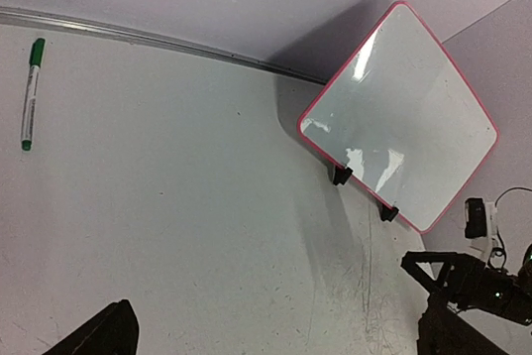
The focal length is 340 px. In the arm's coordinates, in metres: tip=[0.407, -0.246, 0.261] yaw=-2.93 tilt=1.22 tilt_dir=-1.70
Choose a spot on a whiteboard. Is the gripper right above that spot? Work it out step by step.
Whiteboard: pixel (164, 192)
Where the gripper would land: (90, 333)
Error right in the picture ≈ 0.050 m
Error up in the picture ≈ 0.169 m
Picture right, in the arm's axes = (cos(yaw), sin(yaw)) = (cos(-2.93), sin(-2.93)) = (-0.978, -0.210)
Picture up, in the arm's axes = (-sin(yaw), cos(yaw)) = (0.210, -0.978)
Move = error right * picture right + error up * picture up = 0.050 * (-0.978, -0.210) + 0.169 * (0.210, -0.978) = (-0.013, -0.176) m
Goal = tip + move = (0.407, -0.246) + (-0.013, -0.176) = (0.394, -0.422) m
Length of the move = sqrt((-0.013)^2 + (-0.176)^2) = 0.176 m
Lined up (within 0.02 m)? 0.176 >= 0.02, so no
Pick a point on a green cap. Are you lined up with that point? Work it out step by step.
Green cap: pixel (37, 49)
Where the gripper would land: (90, 333)
Error right in the picture ≈ -0.159 m
Error up in the picture ≈ 0.262 m
Picture right, in the arm's axes = (cos(yaw), sin(yaw)) = (cos(-2.93), sin(-2.93)) = (-0.978, -0.210)
Picture up, in the arm's axes = (-sin(yaw), cos(yaw)) = (0.210, -0.978)
Move = error right * picture right + error up * picture up = -0.159 * (-0.978, -0.210) + 0.262 * (0.210, -0.978) = (0.211, -0.223) m
Goal = tip + move = (0.407, -0.246) + (0.211, -0.223) = (0.618, -0.469) m
Length of the move = sqrt(0.211^2 + (-0.223)^2) = 0.307 m
Lined up (within 0.02 m)? 0.307 >= 0.02, so no
